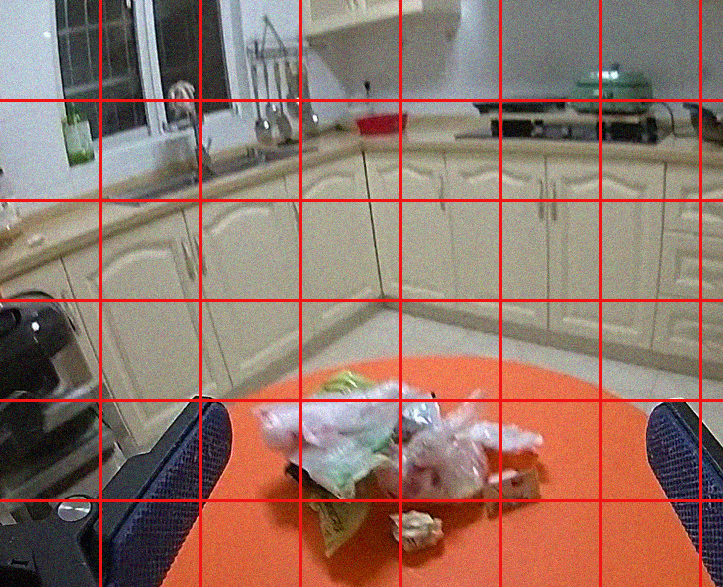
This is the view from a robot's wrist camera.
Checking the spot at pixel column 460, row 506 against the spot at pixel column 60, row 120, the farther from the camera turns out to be the spot at pixel column 60, row 120.
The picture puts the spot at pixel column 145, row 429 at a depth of 5 ft.
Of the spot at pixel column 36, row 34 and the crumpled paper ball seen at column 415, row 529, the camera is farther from the spot at pixel column 36, row 34.
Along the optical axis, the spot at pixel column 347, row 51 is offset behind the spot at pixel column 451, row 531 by 7 ft.
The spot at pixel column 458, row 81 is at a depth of 7 ft.
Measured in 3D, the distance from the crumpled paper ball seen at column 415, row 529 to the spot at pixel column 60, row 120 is 6 ft.
